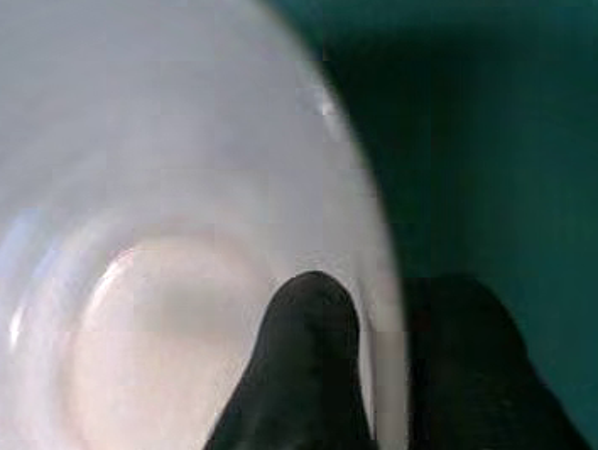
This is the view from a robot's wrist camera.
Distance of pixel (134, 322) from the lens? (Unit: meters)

Depth: 0.147 m.

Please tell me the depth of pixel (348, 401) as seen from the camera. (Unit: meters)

Depth: 0.069 m.

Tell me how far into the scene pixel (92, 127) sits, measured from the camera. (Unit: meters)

About 0.143 m from the camera.

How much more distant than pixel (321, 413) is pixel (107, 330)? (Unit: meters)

Depth difference is 0.085 m.

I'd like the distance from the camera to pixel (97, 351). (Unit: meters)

It's 0.151 m away.

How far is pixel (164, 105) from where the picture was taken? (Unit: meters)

0.131 m, roughly.

